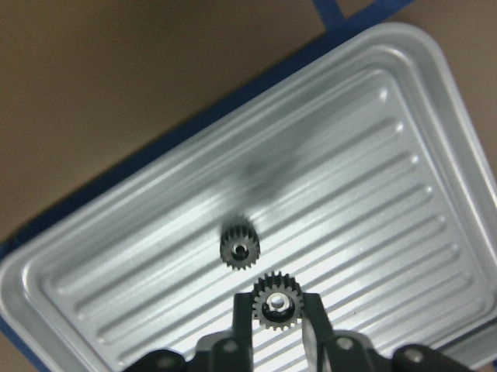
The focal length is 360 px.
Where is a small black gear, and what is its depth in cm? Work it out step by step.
Pixel: (278, 304)
Endpoints: (277, 274), (277, 327)
Span in pixels = 327 - 274 = 53 px
Physical span: about 2.0 cm
Depth = focal length * physical span / span in pixels = 360 * 2.0 / 53 = 13.6 cm
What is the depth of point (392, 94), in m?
0.183
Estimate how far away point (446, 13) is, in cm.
17.4
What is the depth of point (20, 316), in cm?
20.2
